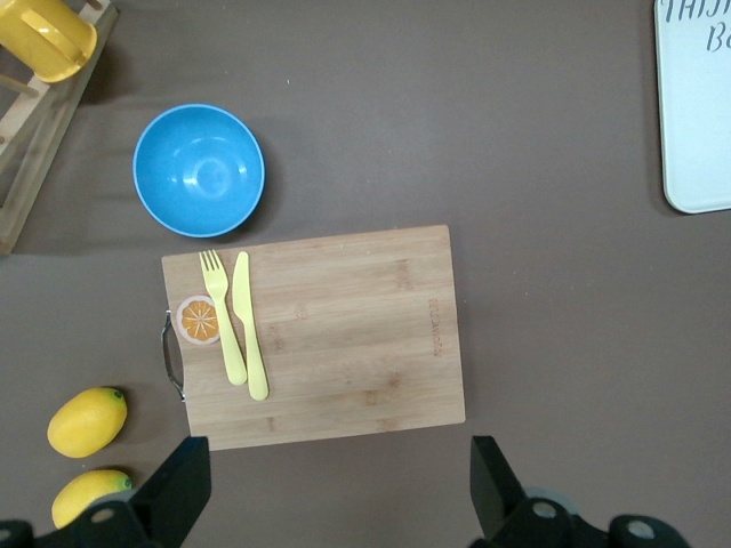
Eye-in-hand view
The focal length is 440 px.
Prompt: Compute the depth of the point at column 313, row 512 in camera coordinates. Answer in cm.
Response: around 55.1 centimetres

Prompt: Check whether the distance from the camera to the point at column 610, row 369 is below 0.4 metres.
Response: no

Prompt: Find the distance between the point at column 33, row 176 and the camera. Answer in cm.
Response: around 48.8 centimetres

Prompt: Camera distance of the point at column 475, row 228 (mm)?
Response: around 517 millimetres

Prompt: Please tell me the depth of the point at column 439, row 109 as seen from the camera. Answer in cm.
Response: around 50.1 centimetres

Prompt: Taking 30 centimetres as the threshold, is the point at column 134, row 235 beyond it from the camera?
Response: yes

